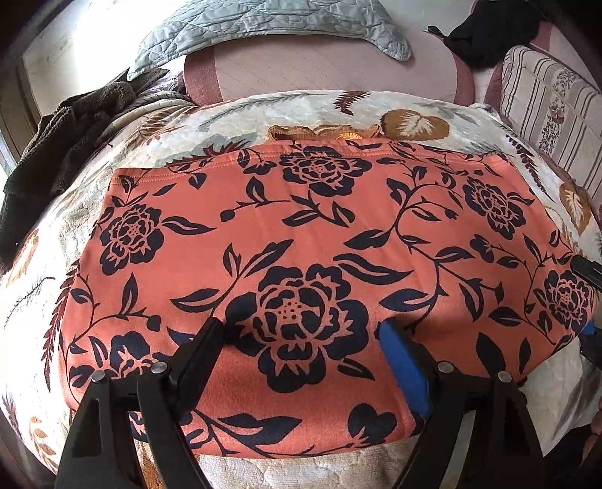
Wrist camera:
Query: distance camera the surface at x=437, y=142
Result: 10.4 inches
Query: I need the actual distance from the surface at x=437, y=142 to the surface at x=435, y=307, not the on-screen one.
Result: 11.1 inches
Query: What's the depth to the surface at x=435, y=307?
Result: 4.3 inches
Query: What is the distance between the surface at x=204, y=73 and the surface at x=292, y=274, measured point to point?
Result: 21.5 inches
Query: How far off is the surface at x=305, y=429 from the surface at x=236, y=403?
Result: 1.3 inches
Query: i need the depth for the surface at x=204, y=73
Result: 14.7 inches
